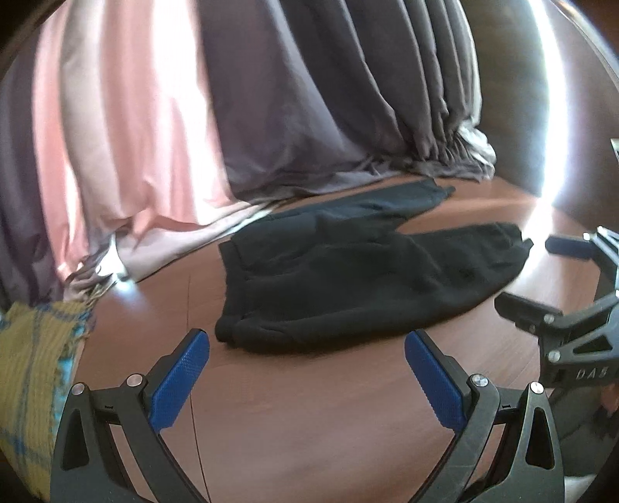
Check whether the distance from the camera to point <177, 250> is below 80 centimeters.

Yes.

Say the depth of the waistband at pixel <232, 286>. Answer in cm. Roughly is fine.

Approx. 33 centimeters.

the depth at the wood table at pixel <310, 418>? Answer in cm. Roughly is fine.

Approx. 20 centimeters.

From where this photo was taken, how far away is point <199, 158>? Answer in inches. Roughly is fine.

Approx. 17 inches.

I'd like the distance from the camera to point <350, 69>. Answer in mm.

Approx. 403 millimeters.

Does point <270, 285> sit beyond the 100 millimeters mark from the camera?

Yes.

